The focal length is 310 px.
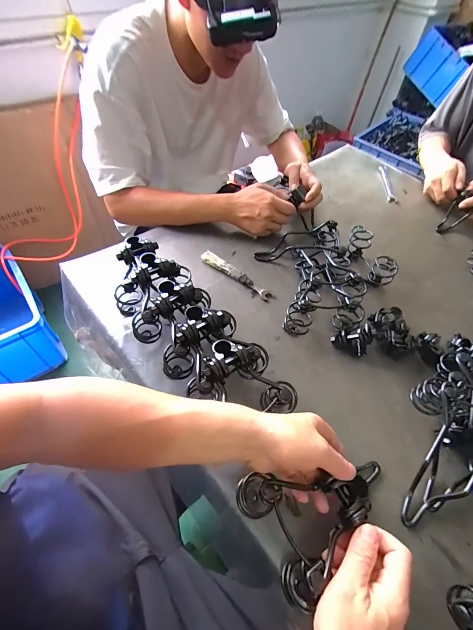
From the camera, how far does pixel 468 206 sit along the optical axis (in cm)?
71.1

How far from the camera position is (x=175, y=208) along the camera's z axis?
65.7 cm

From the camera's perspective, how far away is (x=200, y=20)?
1.690 ft

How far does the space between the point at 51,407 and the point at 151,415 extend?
86 mm

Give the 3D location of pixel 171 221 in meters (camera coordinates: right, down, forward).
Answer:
(-0.143, -0.207, 0.676)

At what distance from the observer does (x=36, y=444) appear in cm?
26.3

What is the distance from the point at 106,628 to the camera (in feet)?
1.023

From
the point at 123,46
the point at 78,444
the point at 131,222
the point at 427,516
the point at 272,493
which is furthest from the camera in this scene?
the point at 131,222

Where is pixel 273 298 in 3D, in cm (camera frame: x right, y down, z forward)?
(6.9, -3.1, 57.0)

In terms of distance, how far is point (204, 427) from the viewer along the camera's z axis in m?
0.295

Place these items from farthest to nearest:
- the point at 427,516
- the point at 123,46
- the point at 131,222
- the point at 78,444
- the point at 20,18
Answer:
the point at 20,18 → the point at 131,222 → the point at 123,46 → the point at 427,516 → the point at 78,444

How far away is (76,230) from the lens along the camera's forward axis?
1.319m

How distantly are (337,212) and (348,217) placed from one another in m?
0.029

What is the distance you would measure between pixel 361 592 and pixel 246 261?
0.522 metres

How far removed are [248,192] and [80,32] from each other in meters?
0.912

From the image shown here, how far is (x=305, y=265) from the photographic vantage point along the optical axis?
572 millimetres

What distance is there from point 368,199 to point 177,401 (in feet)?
2.488

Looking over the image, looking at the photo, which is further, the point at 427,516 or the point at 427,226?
the point at 427,226

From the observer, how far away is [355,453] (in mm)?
406

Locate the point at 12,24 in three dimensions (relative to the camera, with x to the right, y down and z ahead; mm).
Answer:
(-652, -844, 890)

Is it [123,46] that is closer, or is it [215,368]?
[215,368]

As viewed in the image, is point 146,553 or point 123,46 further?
point 123,46

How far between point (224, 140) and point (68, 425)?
88.5 centimetres
